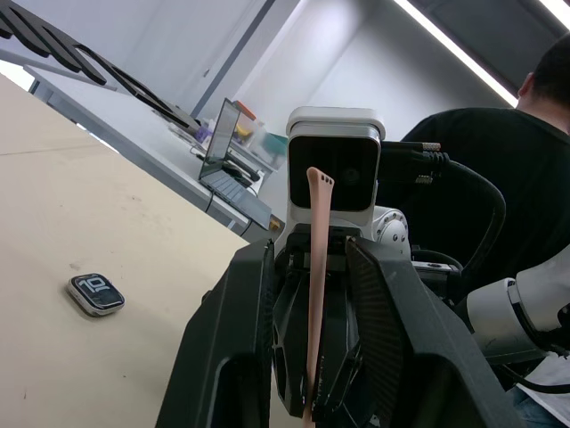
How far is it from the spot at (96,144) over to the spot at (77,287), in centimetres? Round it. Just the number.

40

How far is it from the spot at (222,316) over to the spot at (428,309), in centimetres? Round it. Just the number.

4

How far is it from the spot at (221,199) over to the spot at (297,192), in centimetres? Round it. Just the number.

80

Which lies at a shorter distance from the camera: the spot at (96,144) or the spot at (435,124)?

spot at (96,144)

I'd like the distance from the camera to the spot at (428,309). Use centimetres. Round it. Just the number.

6

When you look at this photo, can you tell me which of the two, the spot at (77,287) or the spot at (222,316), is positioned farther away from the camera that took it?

spot at (77,287)

